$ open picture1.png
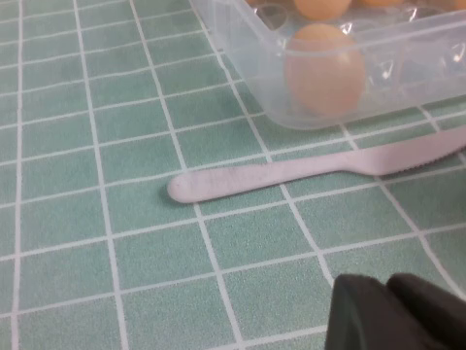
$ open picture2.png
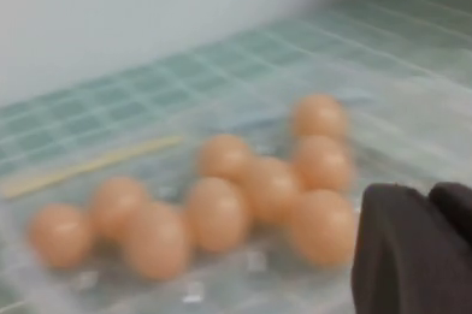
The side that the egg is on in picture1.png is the right.
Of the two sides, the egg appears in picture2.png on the left.
